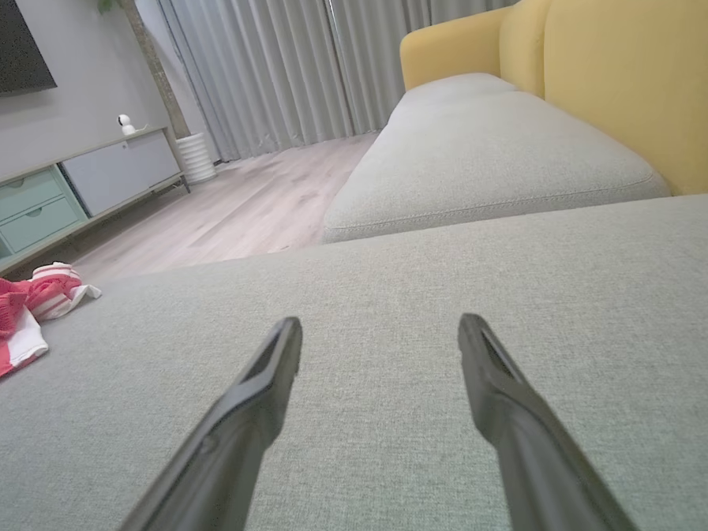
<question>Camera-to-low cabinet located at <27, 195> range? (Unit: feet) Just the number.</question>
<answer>6.5</answer>
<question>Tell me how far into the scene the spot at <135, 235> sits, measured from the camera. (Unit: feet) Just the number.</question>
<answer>7.7</answer>
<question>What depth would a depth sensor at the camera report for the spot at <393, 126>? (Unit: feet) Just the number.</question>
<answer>4.3</answer>
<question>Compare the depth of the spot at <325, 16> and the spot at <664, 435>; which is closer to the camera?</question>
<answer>spot at <664, 435></answer>
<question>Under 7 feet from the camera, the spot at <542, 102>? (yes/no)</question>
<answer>Yes</answer>
